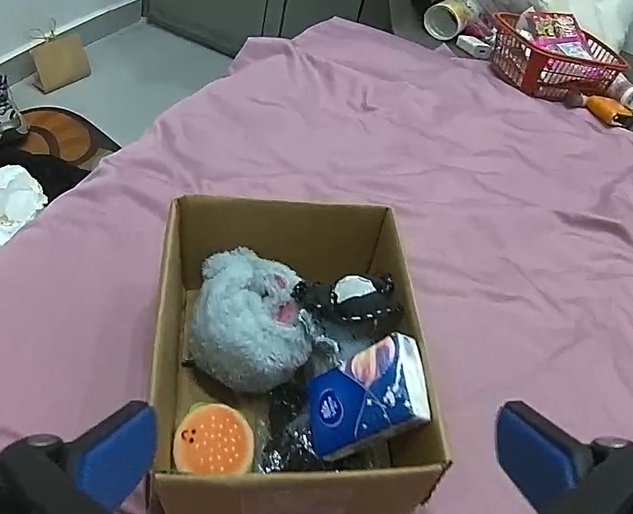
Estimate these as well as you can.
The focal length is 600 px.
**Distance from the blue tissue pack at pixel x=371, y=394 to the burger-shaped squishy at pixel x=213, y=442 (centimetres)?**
I'd say 10.2 centimetres.

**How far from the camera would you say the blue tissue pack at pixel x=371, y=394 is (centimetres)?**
32.1 centimetres.

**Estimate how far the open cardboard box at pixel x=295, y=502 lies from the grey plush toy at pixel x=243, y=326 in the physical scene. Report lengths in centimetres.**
It's about 11.3 centimetres.

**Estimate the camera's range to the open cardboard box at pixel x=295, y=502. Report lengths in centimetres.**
Close to 29.6 centimetres.

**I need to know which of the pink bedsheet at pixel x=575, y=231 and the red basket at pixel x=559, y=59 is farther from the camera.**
That would be the red basket.

